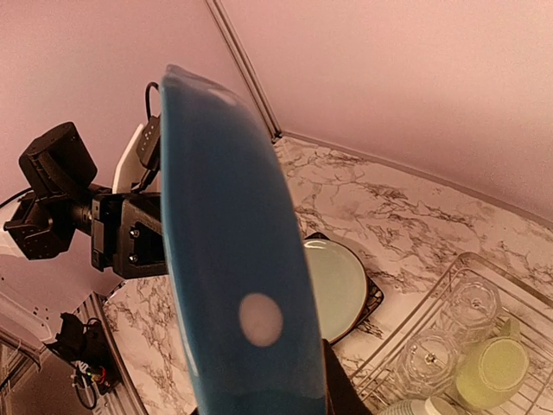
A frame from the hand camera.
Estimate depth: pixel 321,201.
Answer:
Roughly 62.6 centimeters from the viewpoint.
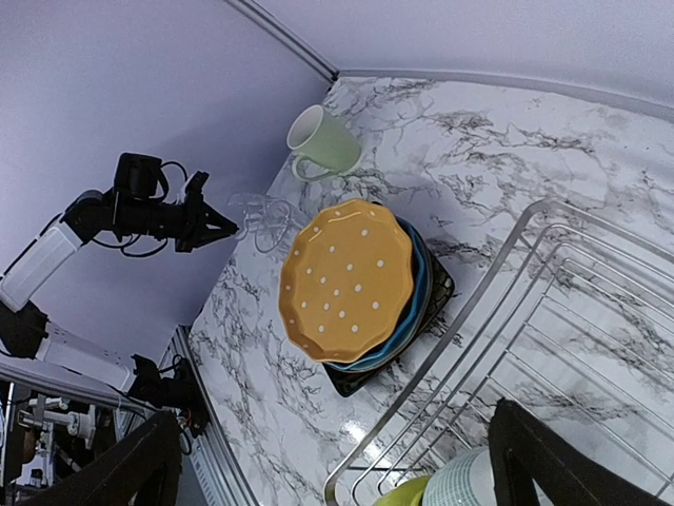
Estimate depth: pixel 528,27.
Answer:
Roughly 31.8 centimeters from the viewpoint.
